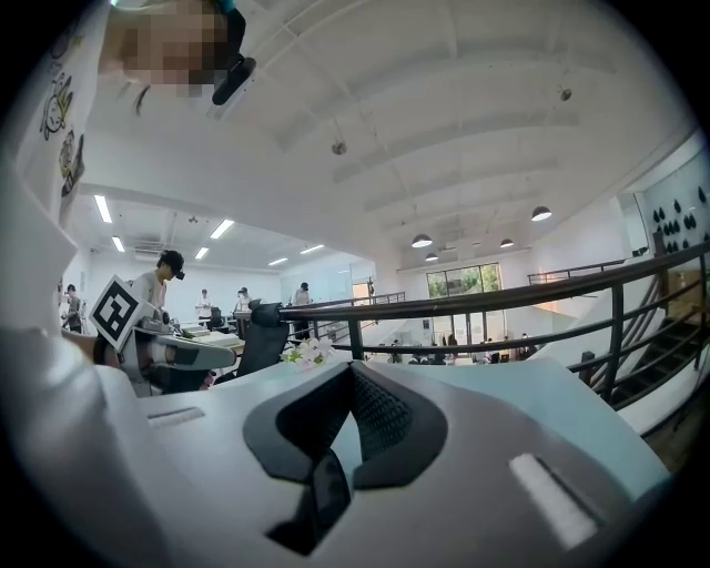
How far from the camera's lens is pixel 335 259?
573.0cm

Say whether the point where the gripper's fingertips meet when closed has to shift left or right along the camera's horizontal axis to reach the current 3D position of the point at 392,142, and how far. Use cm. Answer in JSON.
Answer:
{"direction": "right", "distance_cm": 71.2}

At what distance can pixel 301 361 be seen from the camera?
0.514 m

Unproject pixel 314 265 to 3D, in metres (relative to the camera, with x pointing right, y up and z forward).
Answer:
(-1.403, 0.545, 5.948)

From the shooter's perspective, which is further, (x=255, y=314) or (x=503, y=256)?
(x=503, y=256)

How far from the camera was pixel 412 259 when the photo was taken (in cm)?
651.0

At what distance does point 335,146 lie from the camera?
173.5 cm

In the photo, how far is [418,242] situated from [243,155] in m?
3.839

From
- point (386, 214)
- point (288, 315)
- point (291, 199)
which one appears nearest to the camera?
point (288, 315)

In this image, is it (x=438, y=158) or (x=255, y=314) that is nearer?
(x=255, y=314)

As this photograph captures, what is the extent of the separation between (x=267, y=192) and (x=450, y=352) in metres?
2.980

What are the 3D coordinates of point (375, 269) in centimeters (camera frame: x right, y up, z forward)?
(70.9, 37.5, 529.5)

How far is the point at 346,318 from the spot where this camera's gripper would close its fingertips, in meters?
0.829

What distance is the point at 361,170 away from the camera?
10.080 ft

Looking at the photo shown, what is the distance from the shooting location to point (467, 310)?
61.8cm

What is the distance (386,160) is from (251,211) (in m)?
2.638

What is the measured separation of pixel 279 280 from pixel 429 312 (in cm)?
672.0

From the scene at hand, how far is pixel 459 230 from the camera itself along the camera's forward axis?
5.227m

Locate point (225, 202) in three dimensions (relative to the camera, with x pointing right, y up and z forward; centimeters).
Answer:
(-169.0, 103.9, 178.6)

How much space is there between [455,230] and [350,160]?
4463mm

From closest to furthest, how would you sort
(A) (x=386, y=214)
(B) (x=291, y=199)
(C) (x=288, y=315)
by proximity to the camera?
1. (C) (x=288, y=315)
2. (B) (x=291, y=199)
3. (A) (x=386, y=214)

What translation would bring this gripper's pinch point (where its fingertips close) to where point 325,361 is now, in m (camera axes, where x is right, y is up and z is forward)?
(-0.099, -0.256, 0.495)

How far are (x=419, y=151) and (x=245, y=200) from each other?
3183 millimetres

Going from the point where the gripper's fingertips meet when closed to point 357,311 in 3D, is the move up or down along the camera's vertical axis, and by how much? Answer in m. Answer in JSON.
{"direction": "down", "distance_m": 0.109}

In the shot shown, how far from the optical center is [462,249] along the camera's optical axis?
5.461m

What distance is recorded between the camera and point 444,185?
336.6cm

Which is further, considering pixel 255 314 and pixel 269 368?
pixel 255 314
